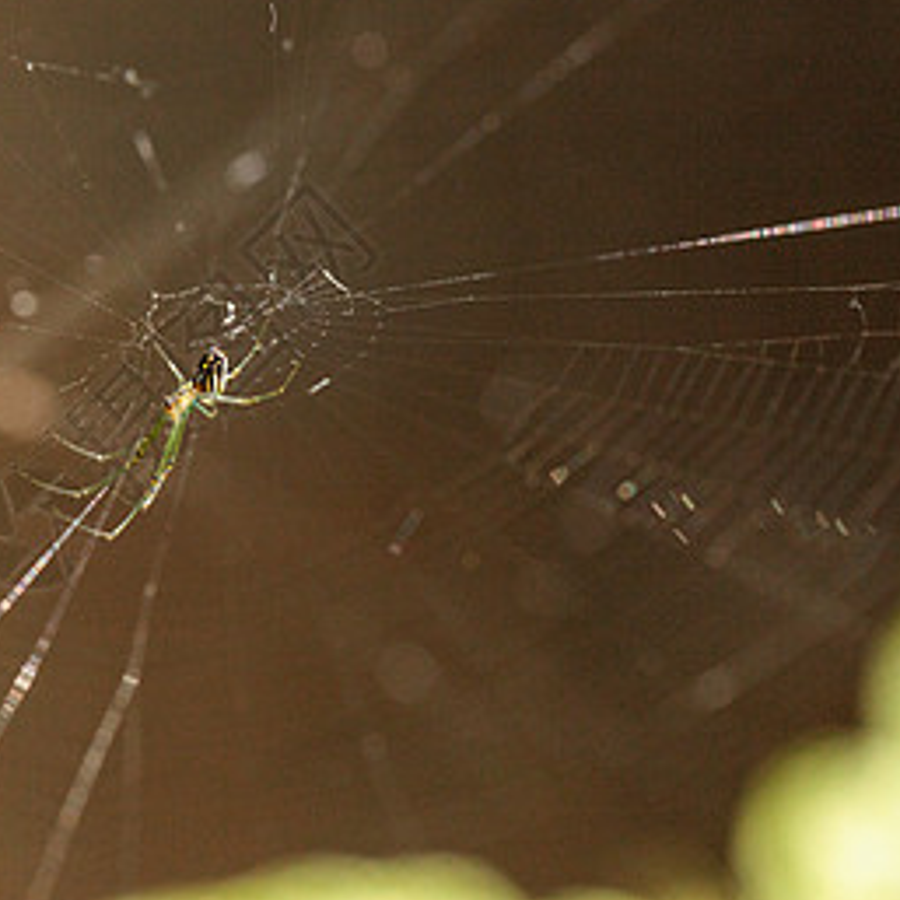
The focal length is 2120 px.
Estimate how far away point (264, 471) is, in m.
0.135
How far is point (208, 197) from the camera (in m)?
0.128
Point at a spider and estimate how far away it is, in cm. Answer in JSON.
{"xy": [166, 428], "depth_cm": 13.4}
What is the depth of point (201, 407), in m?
0.137
